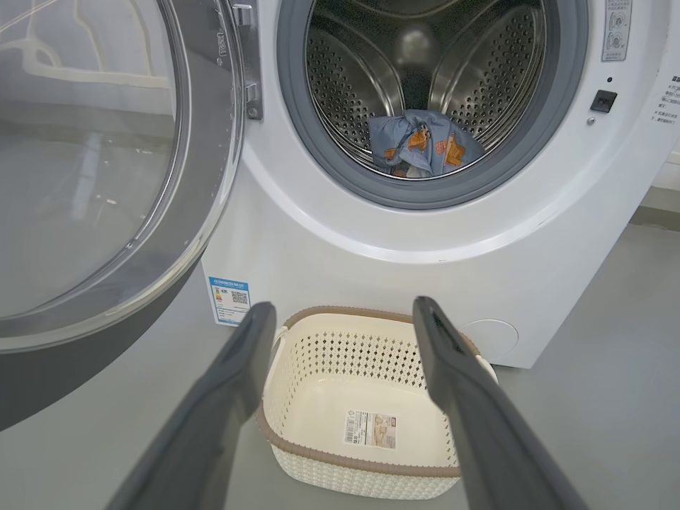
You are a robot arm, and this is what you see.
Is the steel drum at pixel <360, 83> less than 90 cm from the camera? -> yes
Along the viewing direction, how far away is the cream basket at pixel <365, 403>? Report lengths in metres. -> about 0.546 m
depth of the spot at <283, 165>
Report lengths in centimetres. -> about 43.7 cm
